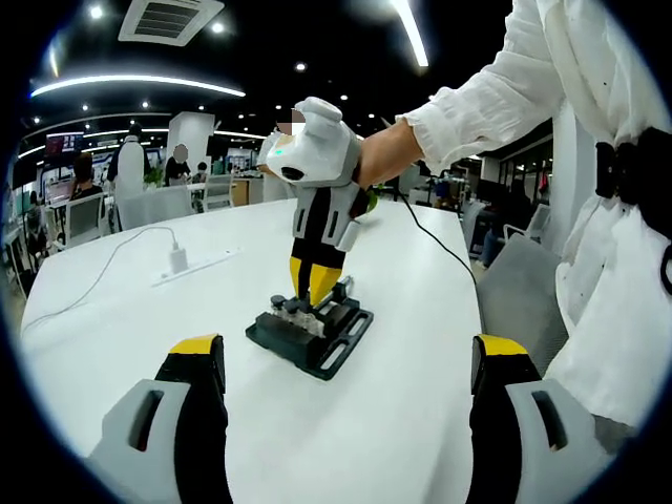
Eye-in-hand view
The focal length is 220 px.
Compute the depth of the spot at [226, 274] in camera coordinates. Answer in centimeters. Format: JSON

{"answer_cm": 42.5}

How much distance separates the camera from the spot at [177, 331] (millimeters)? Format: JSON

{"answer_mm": 237}

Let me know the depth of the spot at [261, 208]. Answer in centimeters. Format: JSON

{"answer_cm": 119.4}

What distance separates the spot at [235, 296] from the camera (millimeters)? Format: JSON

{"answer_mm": 353}

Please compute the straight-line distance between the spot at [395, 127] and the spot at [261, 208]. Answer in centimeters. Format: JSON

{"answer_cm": 110.5}

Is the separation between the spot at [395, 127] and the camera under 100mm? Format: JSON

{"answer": false}

